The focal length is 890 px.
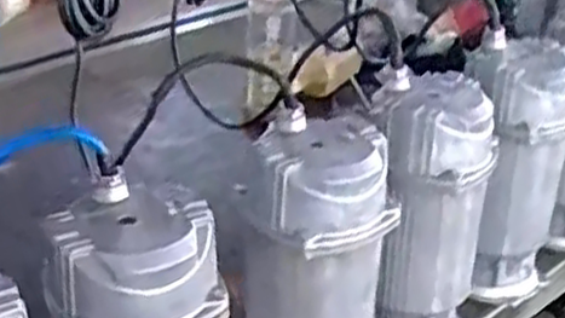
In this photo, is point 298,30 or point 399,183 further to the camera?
point 298,30

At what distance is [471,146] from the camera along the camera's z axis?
0.865 m

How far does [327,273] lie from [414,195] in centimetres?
14.4

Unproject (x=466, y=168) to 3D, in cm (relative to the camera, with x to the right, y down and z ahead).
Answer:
(17.7, 1.0, 86.8)

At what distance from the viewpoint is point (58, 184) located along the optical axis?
1.224 metres

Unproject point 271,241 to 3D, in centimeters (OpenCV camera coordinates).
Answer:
(-1.0, 7.3, 78.9)

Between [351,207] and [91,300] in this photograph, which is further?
[351,207]

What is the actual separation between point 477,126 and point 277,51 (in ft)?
2.429

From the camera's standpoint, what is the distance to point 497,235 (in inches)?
40.97

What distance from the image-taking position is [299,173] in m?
0.749

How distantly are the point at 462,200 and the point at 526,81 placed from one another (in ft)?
0.554

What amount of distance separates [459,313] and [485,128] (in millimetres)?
240

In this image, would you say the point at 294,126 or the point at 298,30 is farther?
the point at 298,30

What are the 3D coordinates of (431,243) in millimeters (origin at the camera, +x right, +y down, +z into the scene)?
(150, 85, 904)

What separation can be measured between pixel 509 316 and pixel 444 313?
0.167 meters

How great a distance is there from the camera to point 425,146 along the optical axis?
858mm

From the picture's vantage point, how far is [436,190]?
0.862 m

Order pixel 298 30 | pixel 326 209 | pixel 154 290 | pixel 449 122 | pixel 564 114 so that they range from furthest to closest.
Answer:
pixel 298 30, pixel 564 114, pixel 449 122, pixel 326 209, pixel 154 290

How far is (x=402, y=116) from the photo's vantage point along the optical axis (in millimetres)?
874

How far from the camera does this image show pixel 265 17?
148.4 centimetres

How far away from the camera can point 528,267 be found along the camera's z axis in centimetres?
111.3

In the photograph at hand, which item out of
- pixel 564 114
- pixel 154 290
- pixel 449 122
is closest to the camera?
pixel 154 290

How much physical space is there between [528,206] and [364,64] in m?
0.729
